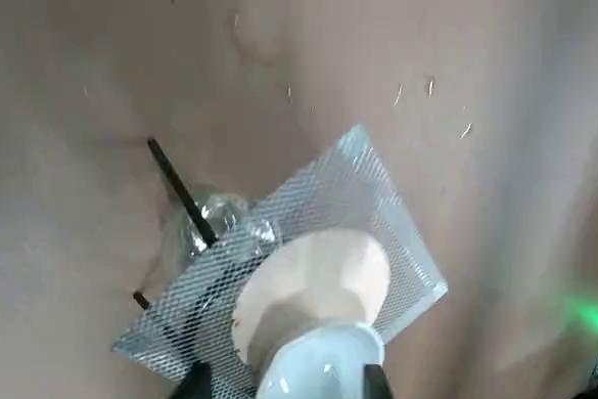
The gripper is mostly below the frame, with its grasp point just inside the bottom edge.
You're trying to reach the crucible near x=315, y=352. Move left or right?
right
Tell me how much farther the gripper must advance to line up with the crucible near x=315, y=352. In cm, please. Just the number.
1.1
